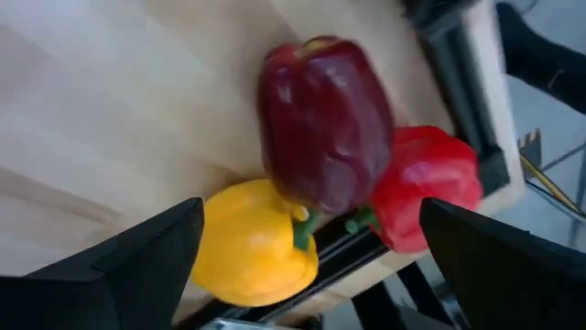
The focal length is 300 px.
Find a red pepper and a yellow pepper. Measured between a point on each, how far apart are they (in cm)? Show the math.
Red pepper: pixel (426, 187), depth ≈ 17.7 cm
Yellow pepper: pixel (256, 243), depth ≈ 17.8 cm
Gap in the image plane ≈ 10.6 cm
Depth gap = 17.8 - 17.7 = 0.1 cm
Total distance = √(gap in the image plane² + depth gap²) = √(10.6² + 0.1²) = 10.6 cm
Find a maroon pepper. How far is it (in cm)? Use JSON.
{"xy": [326, 124], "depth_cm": 13.7}
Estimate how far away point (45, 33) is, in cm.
13.0
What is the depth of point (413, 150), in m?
0.179
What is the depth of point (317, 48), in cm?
13.7
